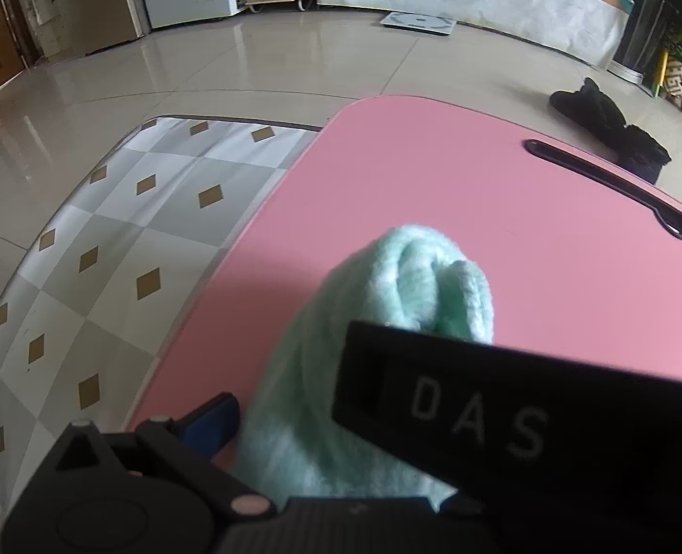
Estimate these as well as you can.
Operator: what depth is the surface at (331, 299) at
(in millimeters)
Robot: 112 mm or so.
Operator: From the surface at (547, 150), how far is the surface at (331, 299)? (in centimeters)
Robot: ~24.0 cm
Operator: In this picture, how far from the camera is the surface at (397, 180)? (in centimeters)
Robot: Looks like 22.6 cm.
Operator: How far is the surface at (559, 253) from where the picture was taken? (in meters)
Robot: I'd estimate 0.191 m.
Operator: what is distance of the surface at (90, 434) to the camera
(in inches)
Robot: The camera is 3.1 in from the surface at (90, 434).
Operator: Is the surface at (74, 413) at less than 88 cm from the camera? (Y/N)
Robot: Y
